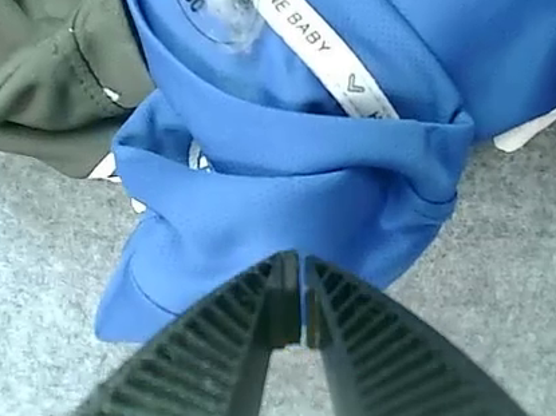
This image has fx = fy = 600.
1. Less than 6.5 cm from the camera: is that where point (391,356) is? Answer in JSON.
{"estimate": false}
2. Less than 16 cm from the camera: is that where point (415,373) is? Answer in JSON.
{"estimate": true}
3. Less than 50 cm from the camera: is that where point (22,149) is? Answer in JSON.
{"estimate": true}
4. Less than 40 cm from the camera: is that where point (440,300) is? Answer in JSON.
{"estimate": true}
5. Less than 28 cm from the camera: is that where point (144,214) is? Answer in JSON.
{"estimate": true}
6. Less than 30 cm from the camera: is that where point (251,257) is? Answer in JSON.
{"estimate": true}
